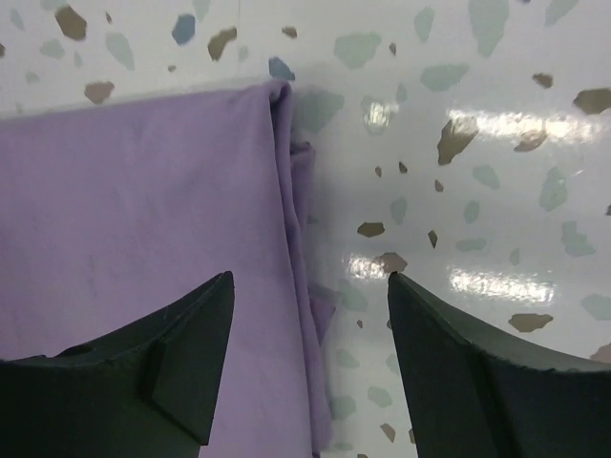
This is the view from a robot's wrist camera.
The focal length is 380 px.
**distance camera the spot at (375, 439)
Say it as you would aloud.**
Twenty-three centimetres.

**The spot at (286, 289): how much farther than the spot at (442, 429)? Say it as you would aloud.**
Eleven centimetres.

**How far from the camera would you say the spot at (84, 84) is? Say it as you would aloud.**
Twenty-two centimetres.

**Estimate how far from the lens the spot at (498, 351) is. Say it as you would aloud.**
Seven centimetres.

